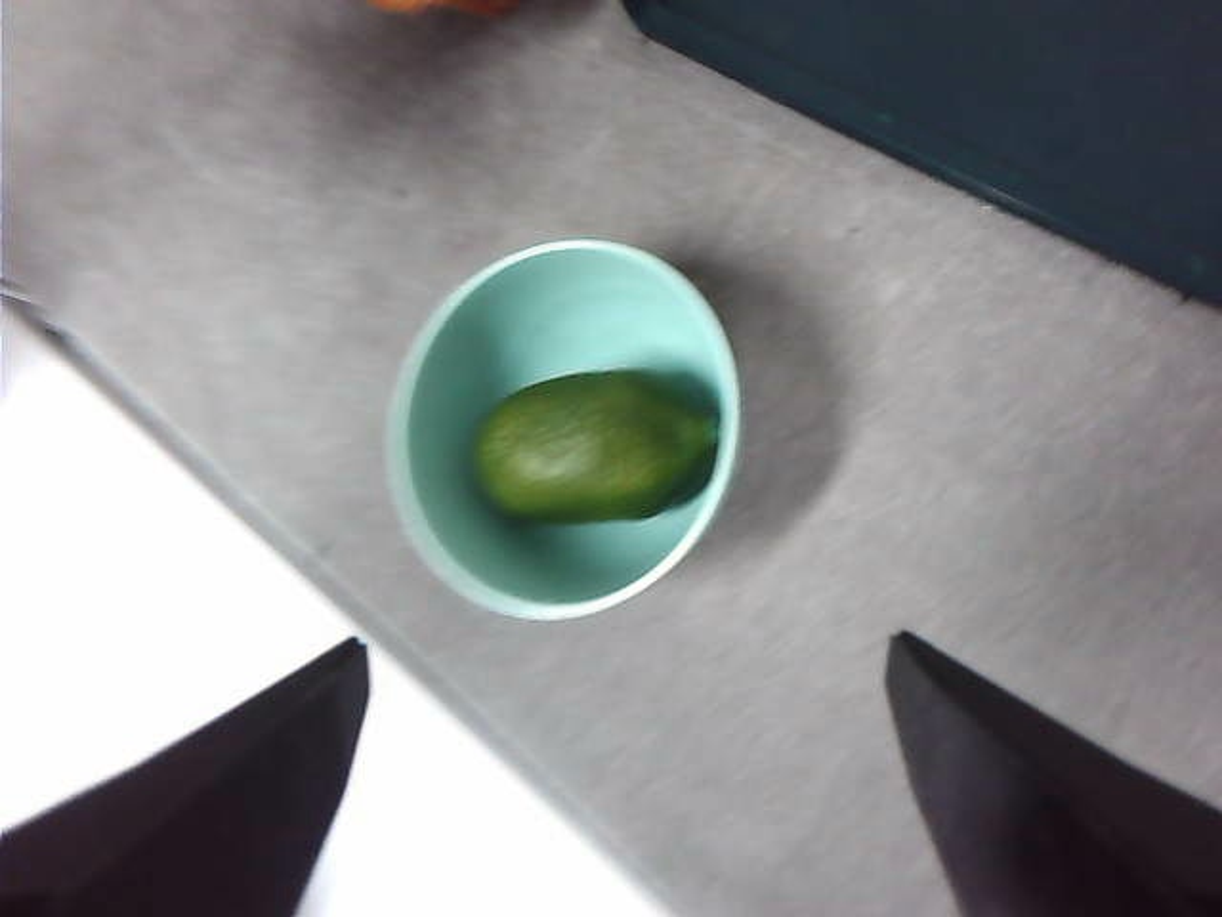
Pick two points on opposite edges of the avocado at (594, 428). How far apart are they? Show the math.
True size: about 5.2 cm
Edges: (590, 372), (601, 523)
Size in pixels = sqrt((601 - 590)^2 + (523 - 372)^2) = 151 px
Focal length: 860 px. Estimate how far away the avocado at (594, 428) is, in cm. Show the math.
Depth = focal length * true size / size in pixels = 860 * 5.2 / 151 = 29.6 cm
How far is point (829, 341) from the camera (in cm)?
30.3
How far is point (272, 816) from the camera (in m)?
0.095
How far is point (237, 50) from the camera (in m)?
0.435
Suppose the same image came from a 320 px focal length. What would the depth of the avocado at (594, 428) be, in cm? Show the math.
Depth = focal length * true size / size in pixels = 320 * 5.2 / 151 = 11.0 cm
